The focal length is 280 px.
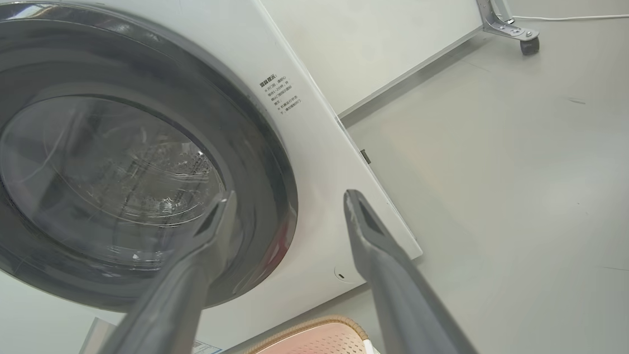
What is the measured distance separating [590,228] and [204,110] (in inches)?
24.47

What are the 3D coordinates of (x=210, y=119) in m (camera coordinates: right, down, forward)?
(-0.126, -0.070, 0.330)

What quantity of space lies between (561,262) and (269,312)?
1.806 ft

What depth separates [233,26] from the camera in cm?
30.7

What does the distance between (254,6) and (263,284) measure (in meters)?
0.47

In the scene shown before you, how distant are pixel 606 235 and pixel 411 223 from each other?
0.33 m

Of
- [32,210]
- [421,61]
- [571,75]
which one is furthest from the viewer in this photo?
[421,61]

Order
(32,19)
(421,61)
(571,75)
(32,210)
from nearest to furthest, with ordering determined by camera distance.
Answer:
(32,19), (32,210), (571,75), (421,61)

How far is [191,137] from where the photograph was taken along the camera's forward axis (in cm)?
35.2

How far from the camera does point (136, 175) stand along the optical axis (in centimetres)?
42.2

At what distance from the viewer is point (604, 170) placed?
1.640 feet

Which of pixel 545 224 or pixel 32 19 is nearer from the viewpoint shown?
pixel 32 19

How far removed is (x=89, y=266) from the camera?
43.1 cm

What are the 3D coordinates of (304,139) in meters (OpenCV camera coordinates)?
(-0.015, -0.052, 0.387)

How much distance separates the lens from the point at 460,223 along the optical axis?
598 mm

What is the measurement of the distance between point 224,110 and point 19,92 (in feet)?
0.75

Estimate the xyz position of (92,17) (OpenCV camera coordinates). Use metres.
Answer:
(-0.221, -0.160, 0.261)

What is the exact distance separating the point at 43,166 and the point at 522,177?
857 mm

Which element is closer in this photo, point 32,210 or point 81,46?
point 81,46

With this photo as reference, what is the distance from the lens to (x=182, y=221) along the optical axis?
0.46 m

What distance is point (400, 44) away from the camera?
3.100ft

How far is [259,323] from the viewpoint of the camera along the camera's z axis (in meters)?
0.61
